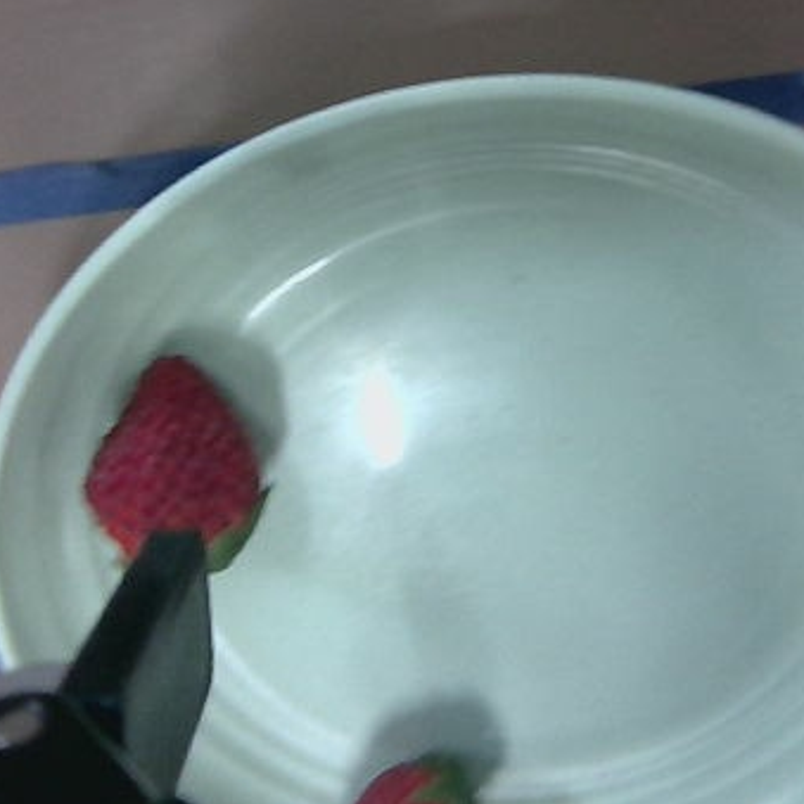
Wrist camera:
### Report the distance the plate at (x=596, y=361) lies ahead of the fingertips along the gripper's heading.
roughly 2.0 inches

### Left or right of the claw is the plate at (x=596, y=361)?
right

